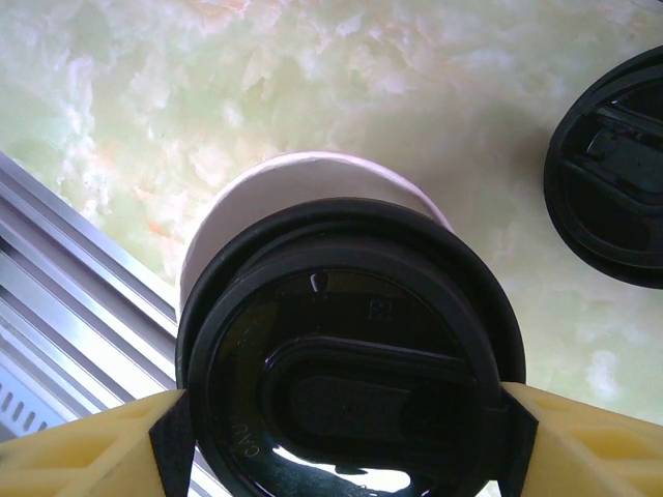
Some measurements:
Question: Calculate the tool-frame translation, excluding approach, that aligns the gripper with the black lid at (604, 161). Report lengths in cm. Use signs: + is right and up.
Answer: (10.0, 3.9)

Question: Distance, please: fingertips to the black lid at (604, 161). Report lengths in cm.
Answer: 13.5

